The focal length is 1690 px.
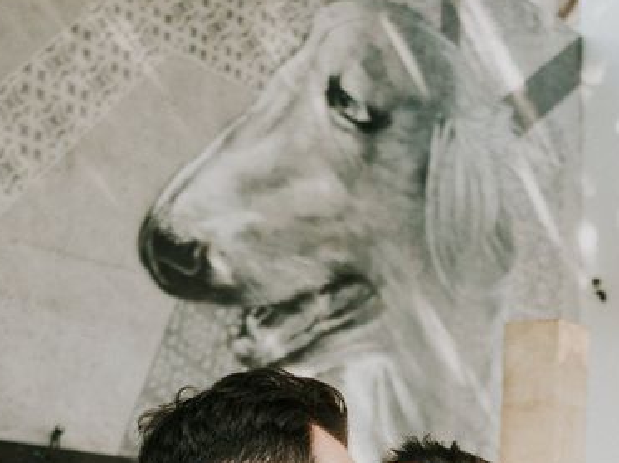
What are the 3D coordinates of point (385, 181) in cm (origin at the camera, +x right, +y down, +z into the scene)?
(48, -32, 1076)

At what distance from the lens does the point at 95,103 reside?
30.2 ft

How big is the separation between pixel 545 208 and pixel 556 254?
1.18ft

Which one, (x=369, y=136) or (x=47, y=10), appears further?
(x=369, y=136)

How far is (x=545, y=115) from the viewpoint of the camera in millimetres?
12334

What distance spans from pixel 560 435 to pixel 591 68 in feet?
21.9

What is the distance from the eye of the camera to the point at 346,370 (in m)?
10.4

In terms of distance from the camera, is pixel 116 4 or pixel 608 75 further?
pixel 608 75

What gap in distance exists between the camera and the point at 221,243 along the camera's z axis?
9.72m

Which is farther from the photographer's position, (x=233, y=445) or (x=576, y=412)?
(x=576, y=412)

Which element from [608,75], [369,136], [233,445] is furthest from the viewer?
[608,75]

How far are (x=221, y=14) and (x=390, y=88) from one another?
1.48 m

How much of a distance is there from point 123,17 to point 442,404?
11.2ft

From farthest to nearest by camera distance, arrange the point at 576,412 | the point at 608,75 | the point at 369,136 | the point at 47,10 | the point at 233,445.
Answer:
the point at 608,75 → the point at 369,136 → the point at 47,10 → the point at 576,412 → the point at 233,445

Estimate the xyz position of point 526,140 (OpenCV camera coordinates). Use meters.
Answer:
(1.55, -0.65, 12.09)

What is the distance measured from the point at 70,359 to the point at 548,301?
4426 mm

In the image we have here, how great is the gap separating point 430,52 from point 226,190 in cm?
224

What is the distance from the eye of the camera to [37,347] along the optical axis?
869 centimetres

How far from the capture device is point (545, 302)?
12.1 meters

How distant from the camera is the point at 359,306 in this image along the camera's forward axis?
10460mm

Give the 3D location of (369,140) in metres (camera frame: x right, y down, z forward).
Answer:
(0.38, -0.58, 10.70)

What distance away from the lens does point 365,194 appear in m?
10.6

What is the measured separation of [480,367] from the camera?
11.4 meters
